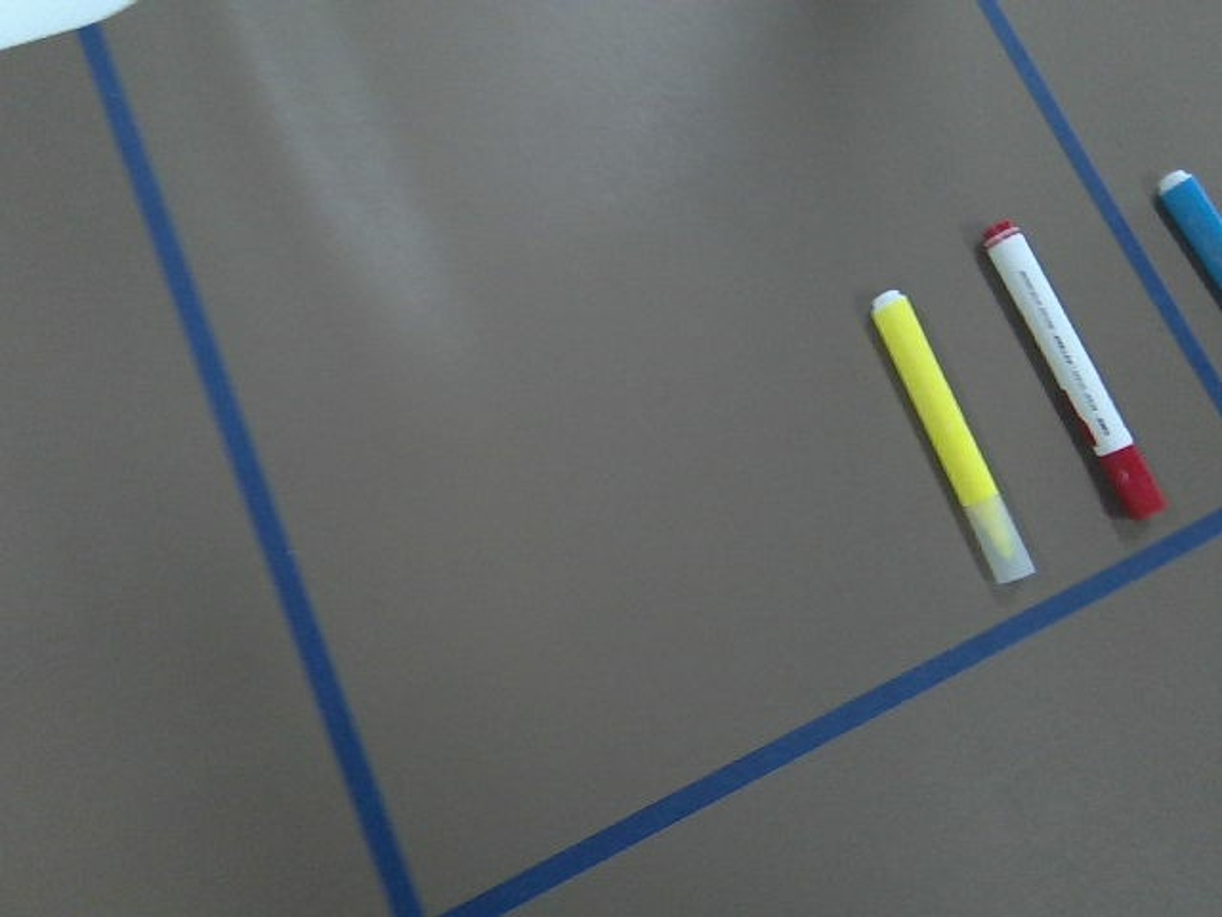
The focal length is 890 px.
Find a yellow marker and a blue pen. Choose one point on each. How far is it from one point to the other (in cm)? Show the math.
Yellow marker: pixel (1003, 549), depth ≈ 37.6 cm
Blue pen: pixel (1180, 191), depth ≈ 41.7 cm
Difference in the image plane ≈ 19.4 cm
Depth difference = 41.7 - 37.6 = 4.1 cm
Straight-line distance = √(difference in the image plane² + depth difference²) = √(19.4² + 4.1²) = 19.8 cm
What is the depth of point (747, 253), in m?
0.40
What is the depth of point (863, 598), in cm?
36.8
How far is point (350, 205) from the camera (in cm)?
37.7
